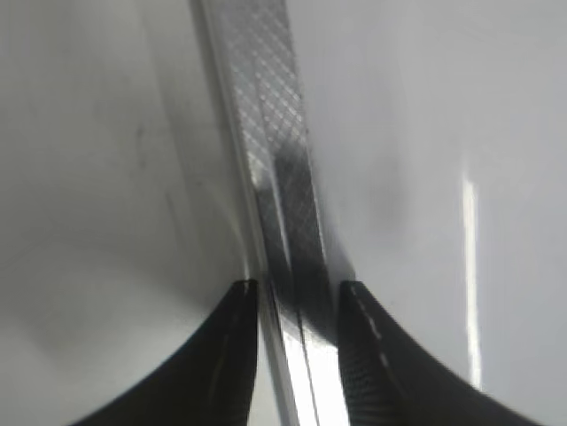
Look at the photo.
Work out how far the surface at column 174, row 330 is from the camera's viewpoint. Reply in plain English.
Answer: That's 12.4 centimetres.
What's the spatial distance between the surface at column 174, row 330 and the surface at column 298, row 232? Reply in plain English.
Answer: Looks like 4.5 centimetres.
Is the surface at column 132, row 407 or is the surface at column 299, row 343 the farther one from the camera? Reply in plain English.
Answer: The surface at column 299, row 343 sits farther back.
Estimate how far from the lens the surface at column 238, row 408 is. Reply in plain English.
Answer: Roughly 9.1 centimetres from the viewpoint.
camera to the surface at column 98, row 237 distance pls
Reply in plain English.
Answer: The depth is 10.9 centimetres.
